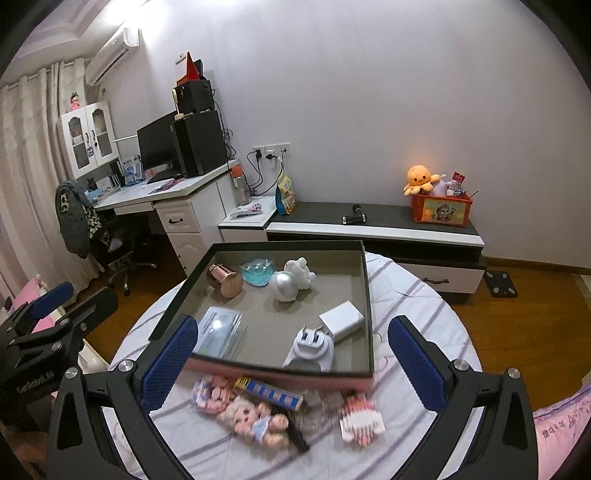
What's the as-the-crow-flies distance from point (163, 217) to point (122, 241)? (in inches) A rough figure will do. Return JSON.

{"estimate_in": 26}

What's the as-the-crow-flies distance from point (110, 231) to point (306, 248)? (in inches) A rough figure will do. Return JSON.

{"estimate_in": 70}

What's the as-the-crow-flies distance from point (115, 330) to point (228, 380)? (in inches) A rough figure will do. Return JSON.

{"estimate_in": 63}

